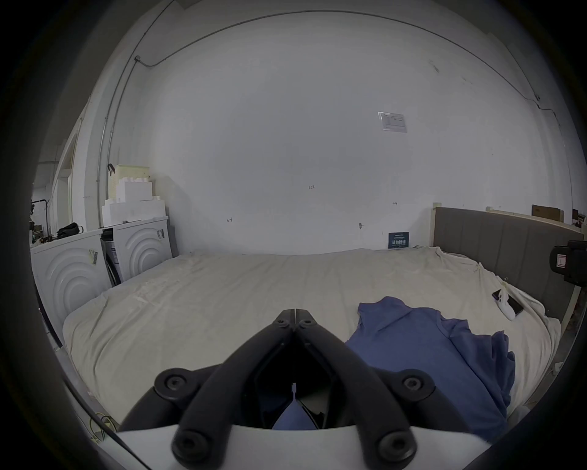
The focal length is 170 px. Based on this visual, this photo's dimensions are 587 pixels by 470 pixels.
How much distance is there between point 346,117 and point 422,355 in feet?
4.519

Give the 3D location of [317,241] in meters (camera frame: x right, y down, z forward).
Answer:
(0.167, 0.045, 1.229)

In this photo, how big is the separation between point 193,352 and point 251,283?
0.419m

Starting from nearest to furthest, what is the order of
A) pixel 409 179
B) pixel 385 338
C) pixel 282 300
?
pixel 385 338, pixel 282 300, pixel 409 179

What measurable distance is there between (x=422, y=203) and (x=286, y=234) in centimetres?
107.2

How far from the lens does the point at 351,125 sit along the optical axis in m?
1.042

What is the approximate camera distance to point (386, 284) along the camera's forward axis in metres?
0.630

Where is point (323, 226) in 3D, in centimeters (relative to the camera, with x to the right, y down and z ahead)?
(20.3, -6.1, 120.6)

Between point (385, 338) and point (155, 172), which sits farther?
point (155, 172)

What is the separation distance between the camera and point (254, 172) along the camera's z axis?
1197mm

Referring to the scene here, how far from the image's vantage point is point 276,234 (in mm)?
1258

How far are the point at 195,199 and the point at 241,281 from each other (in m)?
0.959

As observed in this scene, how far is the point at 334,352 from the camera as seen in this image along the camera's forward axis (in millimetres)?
64

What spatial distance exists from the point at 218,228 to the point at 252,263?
51.9cm

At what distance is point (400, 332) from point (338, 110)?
4.431ft

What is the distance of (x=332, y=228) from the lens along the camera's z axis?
3.931 feet

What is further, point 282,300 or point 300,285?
point 300,285

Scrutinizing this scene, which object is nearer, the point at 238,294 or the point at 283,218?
the point at 238,294

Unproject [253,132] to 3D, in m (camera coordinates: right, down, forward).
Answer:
(-0.308, -0.774, 1.139)

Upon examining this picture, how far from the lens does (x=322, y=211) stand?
3.897 ft

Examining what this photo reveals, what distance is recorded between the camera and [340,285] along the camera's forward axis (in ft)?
2.219

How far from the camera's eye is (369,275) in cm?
73.9

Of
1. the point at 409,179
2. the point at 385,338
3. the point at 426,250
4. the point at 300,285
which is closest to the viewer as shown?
the point at 385,338
